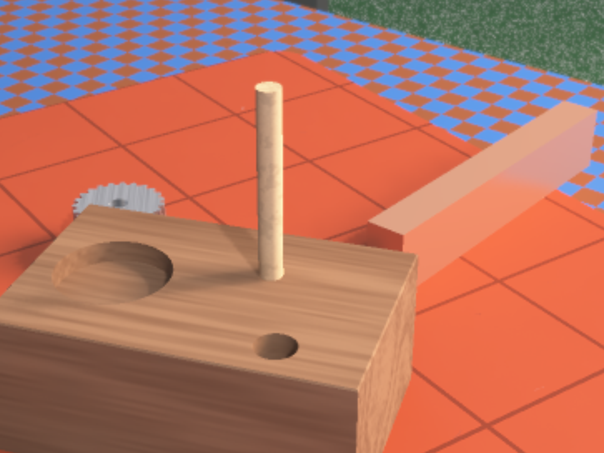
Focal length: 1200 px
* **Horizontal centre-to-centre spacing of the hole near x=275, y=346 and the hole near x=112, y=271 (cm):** 6 cm
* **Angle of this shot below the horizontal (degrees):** 29°
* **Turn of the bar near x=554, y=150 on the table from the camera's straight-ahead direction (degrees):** 40°
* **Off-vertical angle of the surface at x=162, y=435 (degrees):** 0°
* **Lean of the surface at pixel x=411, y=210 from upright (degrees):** 90°
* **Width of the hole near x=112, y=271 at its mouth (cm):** 3 cm
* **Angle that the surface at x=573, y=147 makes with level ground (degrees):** 90°
